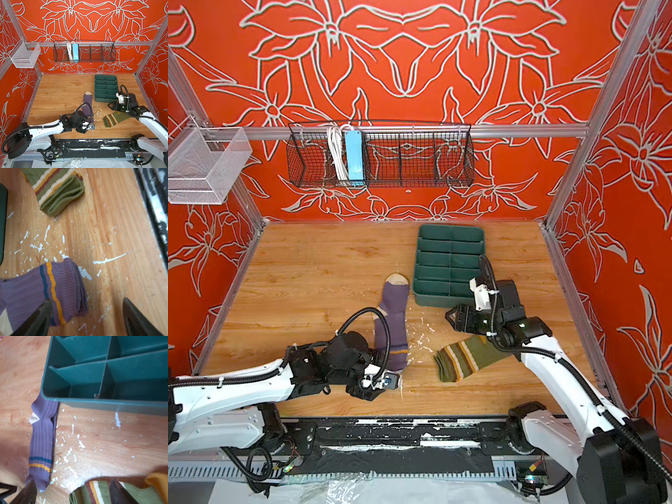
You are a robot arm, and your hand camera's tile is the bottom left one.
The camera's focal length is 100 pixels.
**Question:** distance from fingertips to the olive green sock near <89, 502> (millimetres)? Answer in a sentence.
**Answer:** The gap between the jaw tips and the olive green sock near <89, 502> is about 137 mm.

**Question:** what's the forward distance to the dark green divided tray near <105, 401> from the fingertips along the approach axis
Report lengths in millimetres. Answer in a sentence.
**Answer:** The gripper's remaining advance to be level with the dark green divided tray near <105, 401> is 66 mm.

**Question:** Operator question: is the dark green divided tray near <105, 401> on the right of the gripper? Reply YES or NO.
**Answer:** YES

